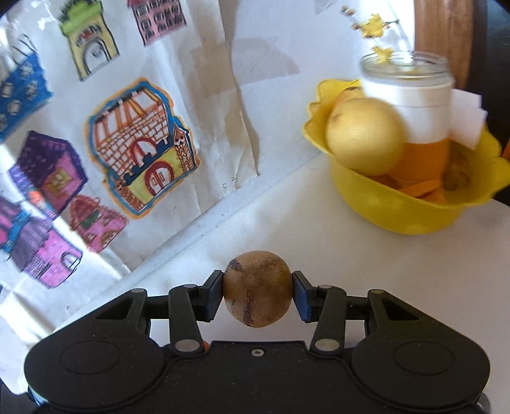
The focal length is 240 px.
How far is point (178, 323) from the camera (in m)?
0.07
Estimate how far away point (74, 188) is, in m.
0.15
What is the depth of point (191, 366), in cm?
5.0
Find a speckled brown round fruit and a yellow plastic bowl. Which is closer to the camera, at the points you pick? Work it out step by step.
Speckled brown round fruit: pixel (257, 298), depth ≈ 12.1 cm
Yellow plastic bowl: pixel (411, 220), depth ≈ 17.8 cm
Comparison: 12.1 < 17.8
Closer: speckled brown round fruit
